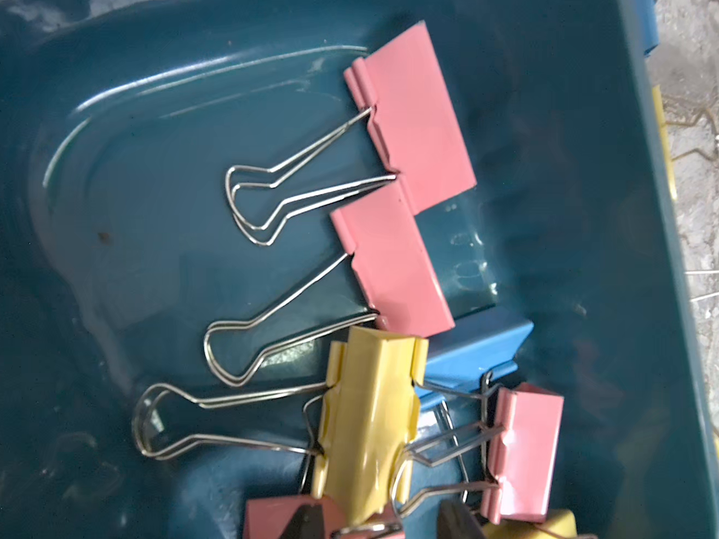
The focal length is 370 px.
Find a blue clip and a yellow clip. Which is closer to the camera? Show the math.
Blue clip: at (478, 347), depth ~ 13.6 cm
Yellow clip: at (369, 420), depth ~ 10.8 cm
Depths: 10.8 < 13.6
Answer: yellow clip
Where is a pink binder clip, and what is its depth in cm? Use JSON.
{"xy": [266, 514], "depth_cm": 11.6}
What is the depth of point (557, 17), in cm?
9.3
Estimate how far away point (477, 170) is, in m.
0.14
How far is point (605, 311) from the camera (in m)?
0.12
